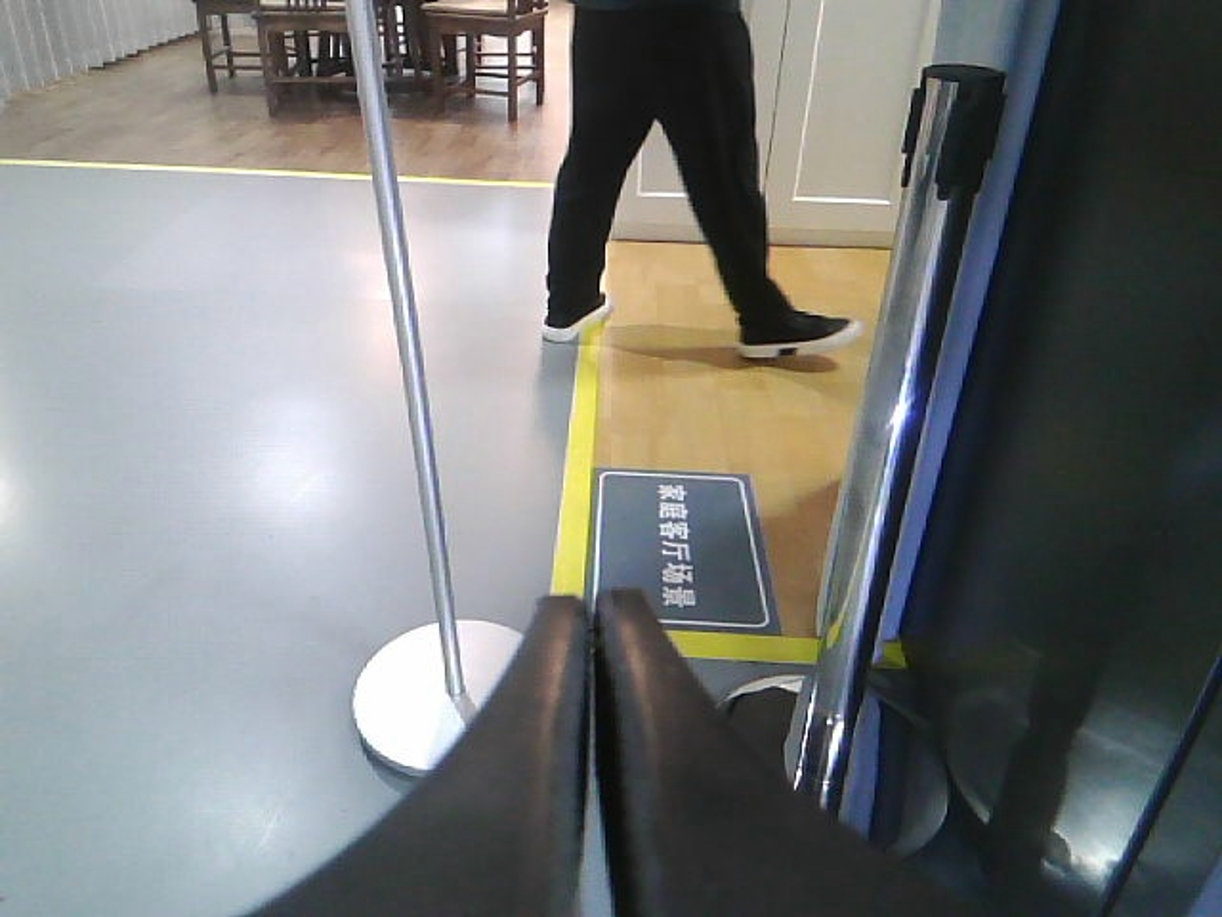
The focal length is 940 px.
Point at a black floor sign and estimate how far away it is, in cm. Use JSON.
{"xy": [676, 535], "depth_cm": 164.5}
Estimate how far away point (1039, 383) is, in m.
0.973
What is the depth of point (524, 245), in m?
2.903
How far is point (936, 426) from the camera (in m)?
1.162
